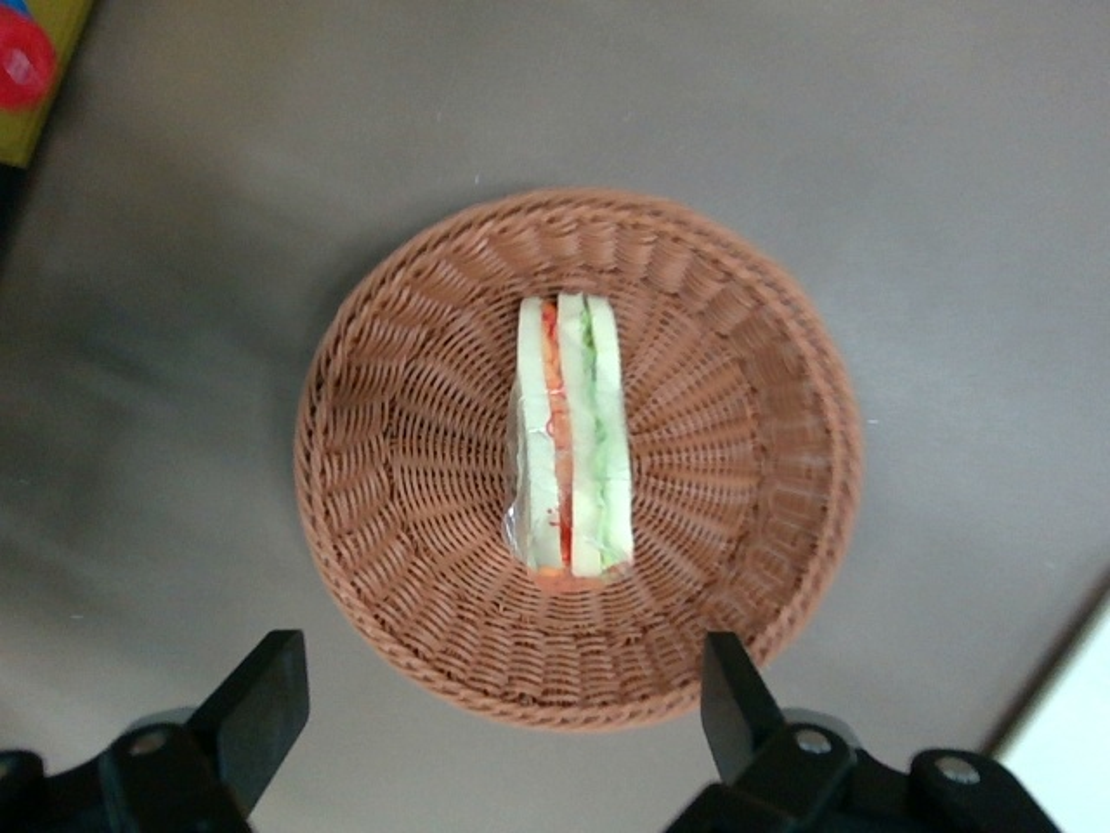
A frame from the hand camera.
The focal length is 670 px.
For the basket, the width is 0.292 m.
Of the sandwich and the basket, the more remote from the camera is the basket.
